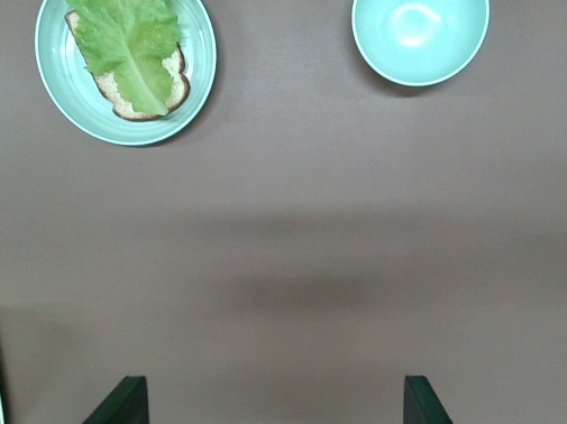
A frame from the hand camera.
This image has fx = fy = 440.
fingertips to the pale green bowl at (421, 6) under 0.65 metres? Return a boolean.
True
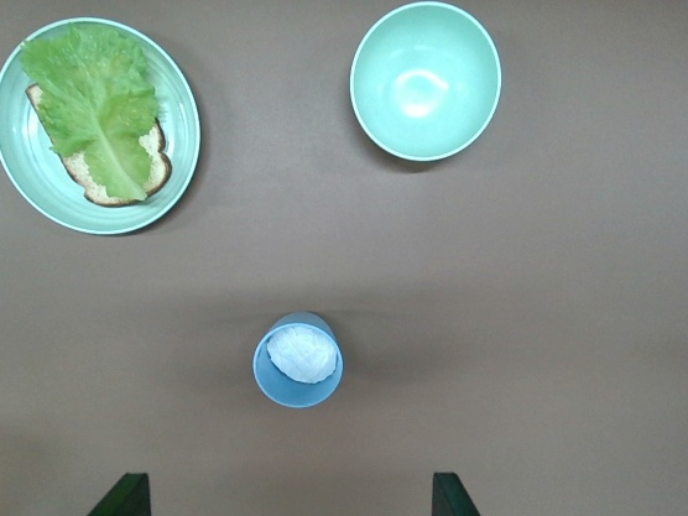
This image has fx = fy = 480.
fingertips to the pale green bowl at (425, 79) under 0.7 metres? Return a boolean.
True
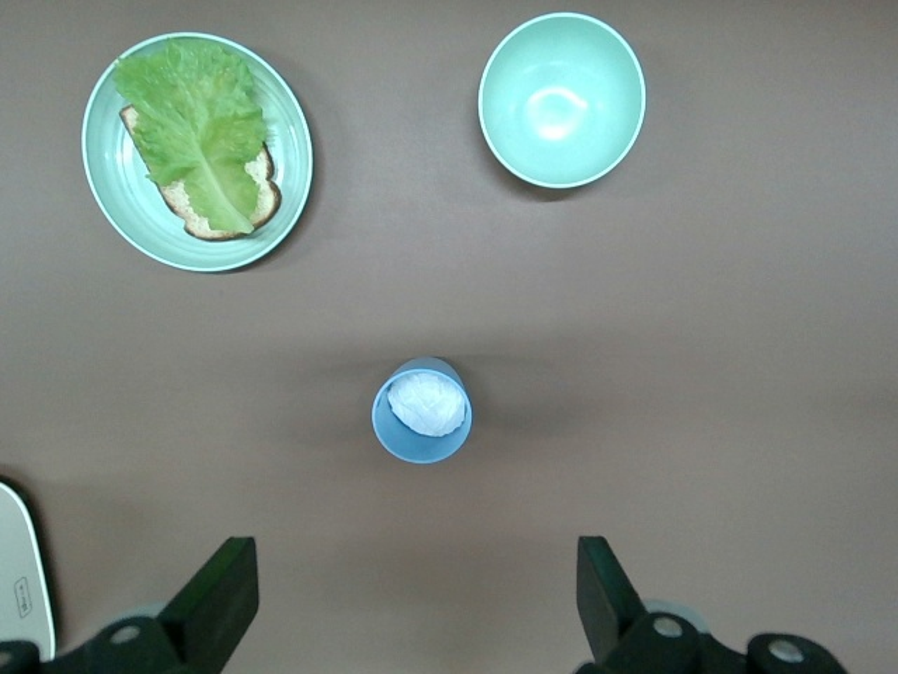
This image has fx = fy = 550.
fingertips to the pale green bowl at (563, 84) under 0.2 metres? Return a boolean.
False
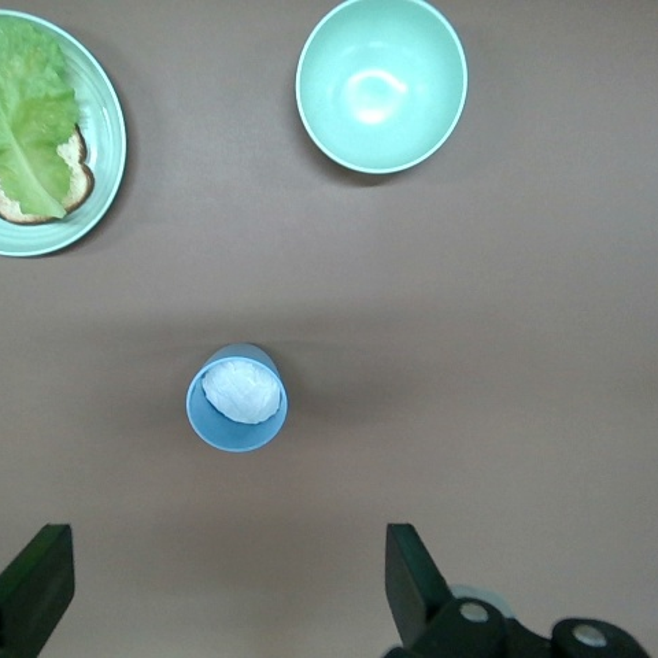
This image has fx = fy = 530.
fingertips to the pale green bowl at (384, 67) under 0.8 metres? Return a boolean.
True
